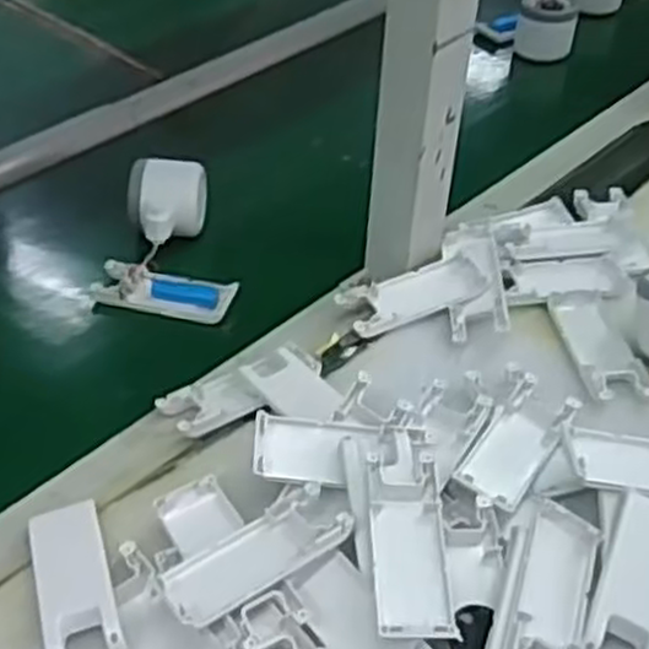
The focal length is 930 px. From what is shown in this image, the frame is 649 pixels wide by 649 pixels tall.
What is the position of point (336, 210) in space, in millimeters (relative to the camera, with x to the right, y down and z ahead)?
(9, -95, 788)

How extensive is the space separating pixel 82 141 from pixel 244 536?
48.1 centimetres

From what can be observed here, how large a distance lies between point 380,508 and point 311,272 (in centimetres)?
27.5

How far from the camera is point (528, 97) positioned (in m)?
1.015

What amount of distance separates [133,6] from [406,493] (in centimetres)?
79.5

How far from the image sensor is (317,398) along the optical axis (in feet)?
1.940

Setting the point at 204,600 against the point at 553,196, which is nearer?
the point at 204,600

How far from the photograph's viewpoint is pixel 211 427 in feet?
1.868

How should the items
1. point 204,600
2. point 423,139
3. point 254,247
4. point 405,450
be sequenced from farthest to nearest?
point 254,247 → point 423,139 → point 405,450 → point 204,600

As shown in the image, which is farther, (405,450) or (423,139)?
(423,139)

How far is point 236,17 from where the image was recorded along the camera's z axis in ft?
3.535

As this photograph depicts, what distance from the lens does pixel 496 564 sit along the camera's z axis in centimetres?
50.3

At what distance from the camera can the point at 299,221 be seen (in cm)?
77.8

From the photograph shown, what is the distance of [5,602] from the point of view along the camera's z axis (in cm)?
47.0

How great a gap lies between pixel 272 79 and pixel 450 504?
1.778 feet

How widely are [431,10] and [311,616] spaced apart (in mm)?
351

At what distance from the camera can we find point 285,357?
608 mm

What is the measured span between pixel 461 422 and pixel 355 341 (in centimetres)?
10.7

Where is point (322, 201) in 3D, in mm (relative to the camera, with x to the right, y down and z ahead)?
(-4, -103, 798)

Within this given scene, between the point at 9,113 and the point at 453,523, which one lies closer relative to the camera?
the point at 453,523

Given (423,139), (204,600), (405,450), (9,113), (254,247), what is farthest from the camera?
(9,113)

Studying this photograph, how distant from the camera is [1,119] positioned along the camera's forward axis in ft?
3.100

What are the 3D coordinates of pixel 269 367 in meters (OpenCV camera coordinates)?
(-0.037, 0.028, 0.609)
